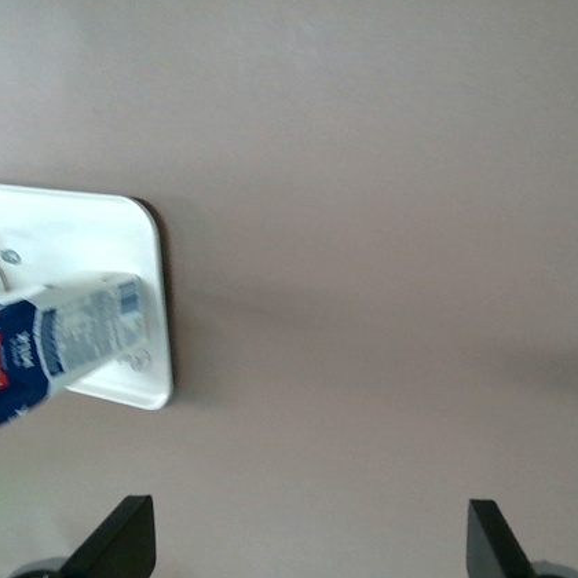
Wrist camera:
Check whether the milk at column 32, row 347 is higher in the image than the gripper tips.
yes
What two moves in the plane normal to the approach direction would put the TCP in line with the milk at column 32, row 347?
24.2 cm left, 0.7 cm up
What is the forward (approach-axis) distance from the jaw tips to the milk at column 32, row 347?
26.3 cm
